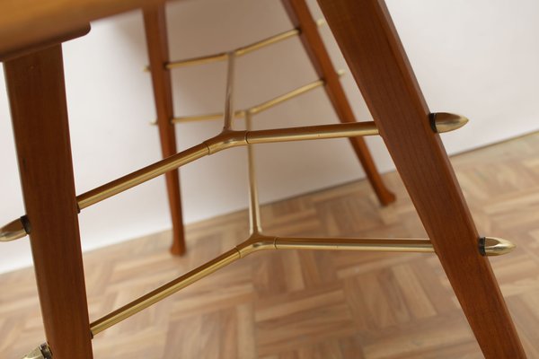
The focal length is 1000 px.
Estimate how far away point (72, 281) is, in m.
1.034
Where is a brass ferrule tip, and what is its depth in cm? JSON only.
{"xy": [446, 121], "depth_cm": 98.6}
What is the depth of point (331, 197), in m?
1.879
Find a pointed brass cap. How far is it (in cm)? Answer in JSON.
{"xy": [498, 246], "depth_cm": 102.7}
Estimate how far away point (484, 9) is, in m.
1.811
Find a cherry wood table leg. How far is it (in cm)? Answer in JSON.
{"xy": [164, 112], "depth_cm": 167.0}
